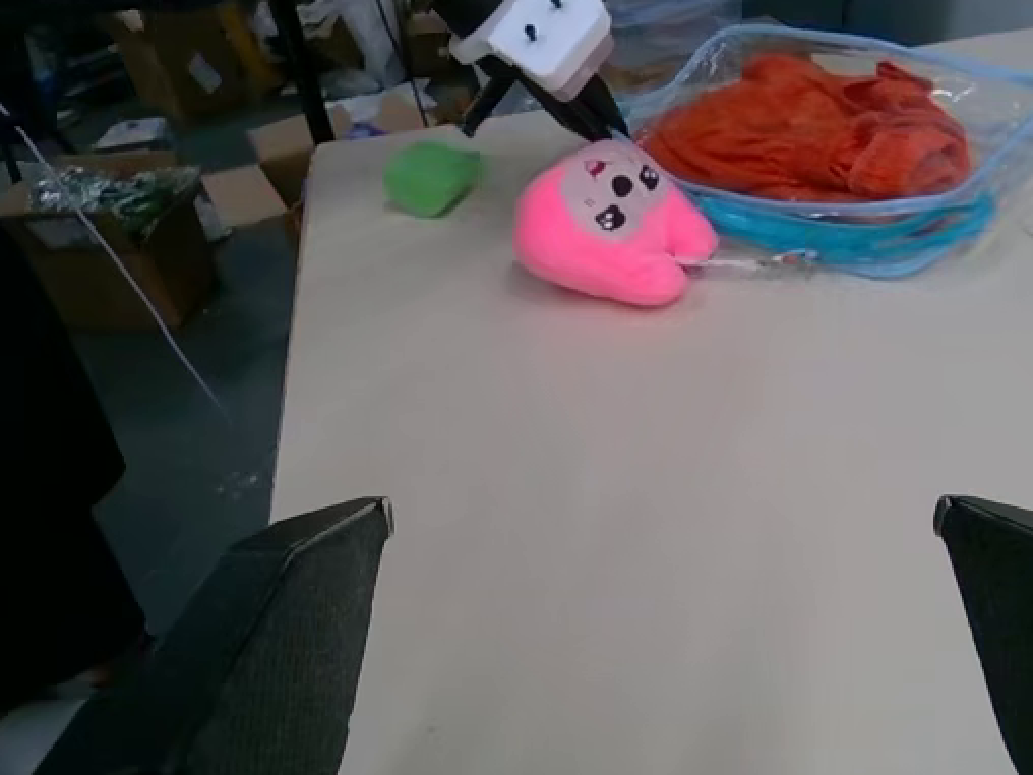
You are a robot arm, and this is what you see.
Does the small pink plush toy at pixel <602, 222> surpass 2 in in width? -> Yes
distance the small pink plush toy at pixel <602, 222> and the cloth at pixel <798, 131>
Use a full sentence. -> The actual distance between the small pink plush toy at pixel <602, 222> and the cloth at pixel <798, 131> is close to 6.0 in.
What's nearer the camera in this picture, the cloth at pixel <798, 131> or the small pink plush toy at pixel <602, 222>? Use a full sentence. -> In the depth comparison of the cloth at pixel <798, 131> and the small pink plush toy at pixel <602, 222>, the closer one is the small pink plush toy.
